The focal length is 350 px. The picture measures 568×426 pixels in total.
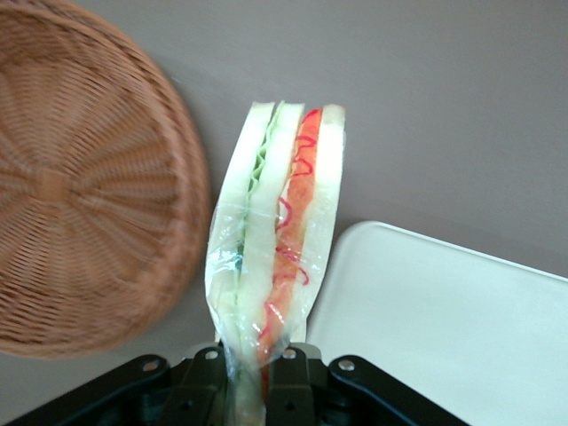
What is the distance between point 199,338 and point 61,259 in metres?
0.15

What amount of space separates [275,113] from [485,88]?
0.789 feet

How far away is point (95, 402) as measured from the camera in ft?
0.30

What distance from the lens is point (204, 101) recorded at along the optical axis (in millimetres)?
309

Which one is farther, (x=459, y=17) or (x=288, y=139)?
(x=459, y=17)

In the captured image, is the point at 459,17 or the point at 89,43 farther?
the point at 459,17

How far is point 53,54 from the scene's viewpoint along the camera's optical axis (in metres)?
0.29

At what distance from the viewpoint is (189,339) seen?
1.149ft

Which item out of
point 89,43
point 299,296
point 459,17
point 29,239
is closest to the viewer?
point 299,296

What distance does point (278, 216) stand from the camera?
0.454 ft

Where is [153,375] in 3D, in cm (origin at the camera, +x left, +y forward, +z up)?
(4.1, 10.4, -4.8)

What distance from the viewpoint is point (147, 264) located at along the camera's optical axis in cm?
32.1

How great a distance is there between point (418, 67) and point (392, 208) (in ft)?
0.42

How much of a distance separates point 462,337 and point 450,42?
0.915ft

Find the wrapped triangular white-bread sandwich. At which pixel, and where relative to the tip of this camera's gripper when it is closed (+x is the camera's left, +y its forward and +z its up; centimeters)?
(277,236), offset (-0.9, -2.8, 4.5)

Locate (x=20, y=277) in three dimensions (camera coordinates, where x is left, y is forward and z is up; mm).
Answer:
(255, 328, -57)

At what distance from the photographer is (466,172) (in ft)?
1.04

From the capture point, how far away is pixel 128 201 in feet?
1.03
